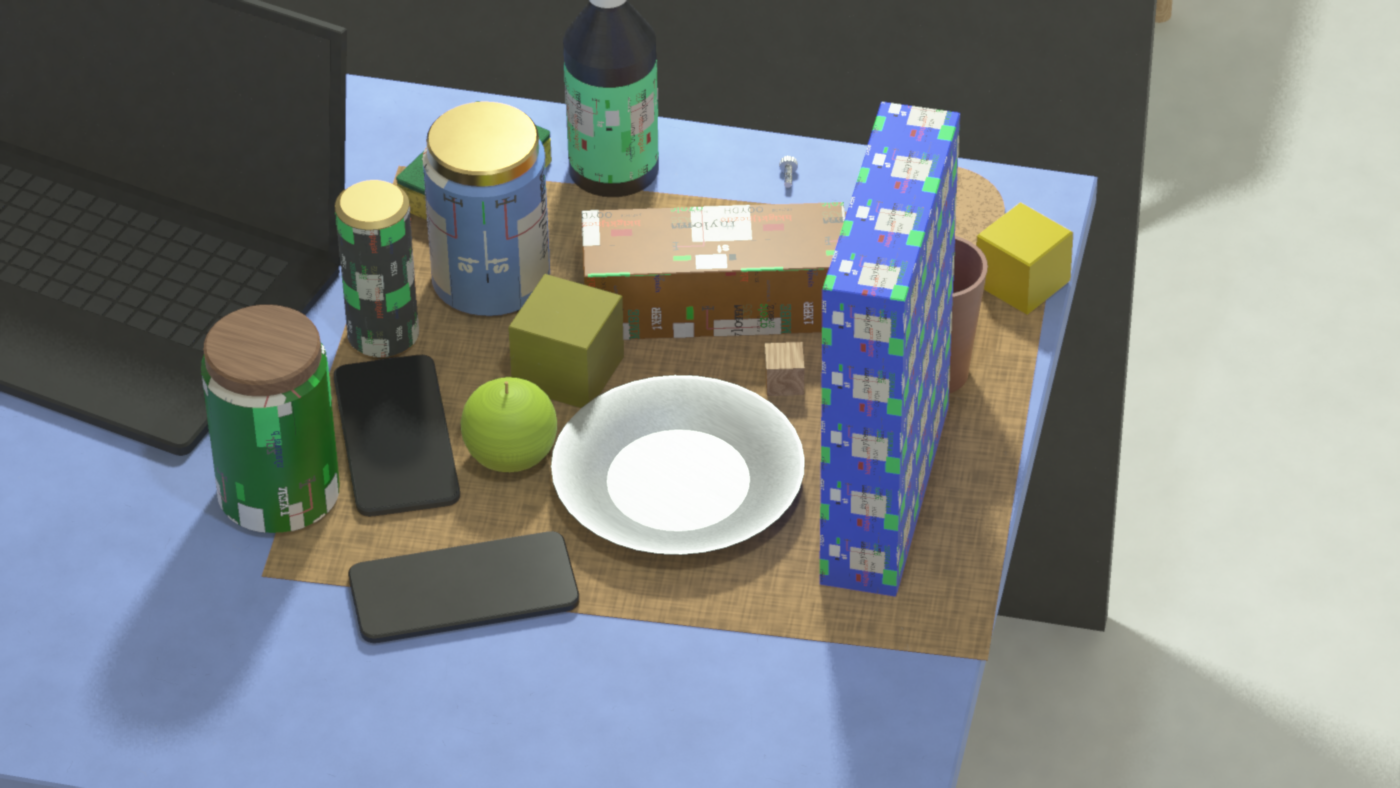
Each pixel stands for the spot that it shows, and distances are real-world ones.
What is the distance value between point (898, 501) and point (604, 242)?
363 mm

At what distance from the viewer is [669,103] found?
363.3 centimetres

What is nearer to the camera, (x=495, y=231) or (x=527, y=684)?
(x=527, y=684)

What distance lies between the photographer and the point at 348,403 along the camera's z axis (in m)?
3.080

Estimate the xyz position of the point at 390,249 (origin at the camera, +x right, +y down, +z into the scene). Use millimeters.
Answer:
(-222, -104, 3050)

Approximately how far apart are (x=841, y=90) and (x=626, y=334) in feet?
1.723

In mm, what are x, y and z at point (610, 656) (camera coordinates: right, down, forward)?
(-61, 180, 2910)

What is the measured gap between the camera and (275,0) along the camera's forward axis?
365.3cm

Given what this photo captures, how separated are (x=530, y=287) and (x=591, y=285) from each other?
0.068 meters

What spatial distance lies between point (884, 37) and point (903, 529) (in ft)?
2.353

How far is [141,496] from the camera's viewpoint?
3027 mm

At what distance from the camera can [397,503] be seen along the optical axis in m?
3.006

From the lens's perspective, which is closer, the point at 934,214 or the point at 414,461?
the point at 934,214

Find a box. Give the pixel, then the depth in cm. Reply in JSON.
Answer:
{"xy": [714, 267], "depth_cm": 309.6}

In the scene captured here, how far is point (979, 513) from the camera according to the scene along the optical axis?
3.003m

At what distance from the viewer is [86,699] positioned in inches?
113.68

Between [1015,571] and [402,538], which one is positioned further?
[1015,571]

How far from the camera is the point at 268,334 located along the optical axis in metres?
2.928
